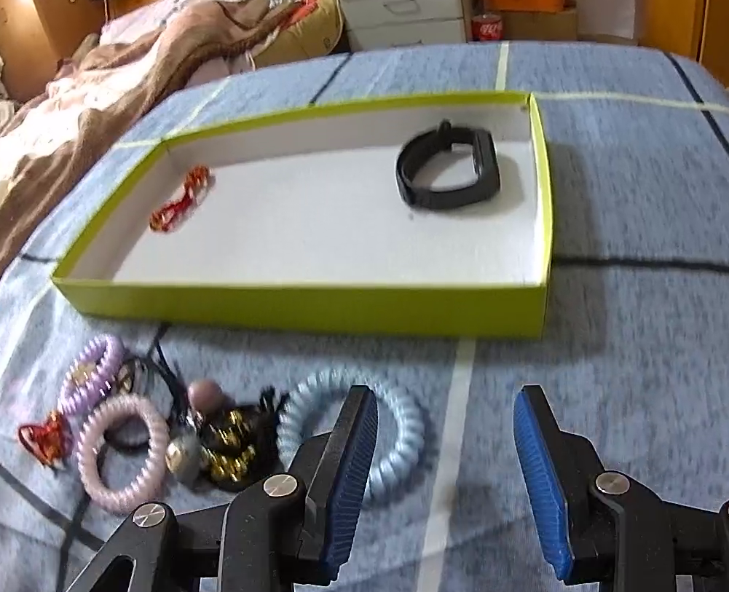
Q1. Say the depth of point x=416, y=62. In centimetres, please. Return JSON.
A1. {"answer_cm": 35.9}

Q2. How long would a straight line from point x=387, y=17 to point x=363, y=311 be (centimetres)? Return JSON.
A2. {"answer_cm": 134.5}

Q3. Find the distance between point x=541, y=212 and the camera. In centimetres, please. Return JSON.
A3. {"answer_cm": 17.8}

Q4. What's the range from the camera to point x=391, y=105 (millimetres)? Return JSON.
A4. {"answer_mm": 256}

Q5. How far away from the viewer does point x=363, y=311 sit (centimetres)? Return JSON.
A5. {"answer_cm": 16.9}

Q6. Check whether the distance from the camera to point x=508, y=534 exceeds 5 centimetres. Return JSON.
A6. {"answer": true}

